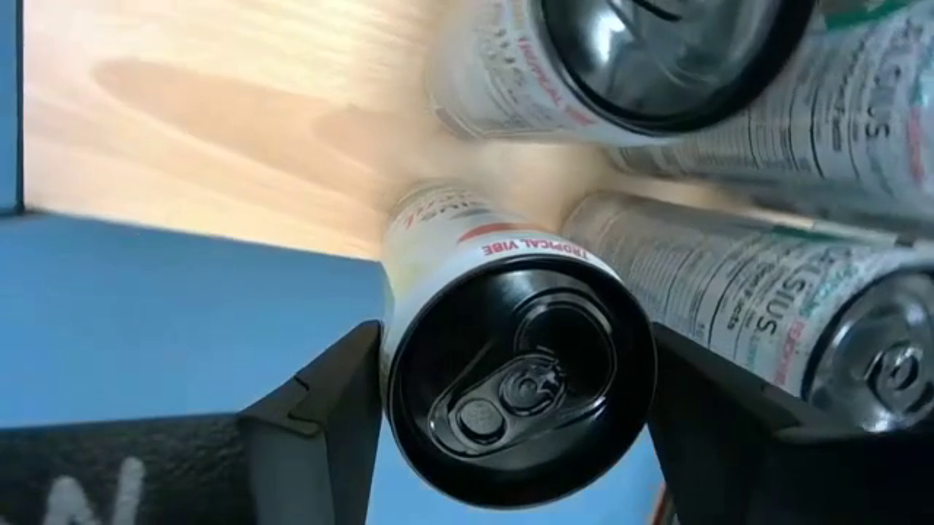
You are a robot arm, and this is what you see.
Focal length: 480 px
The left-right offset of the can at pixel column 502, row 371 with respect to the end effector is 0.2 in to the left.
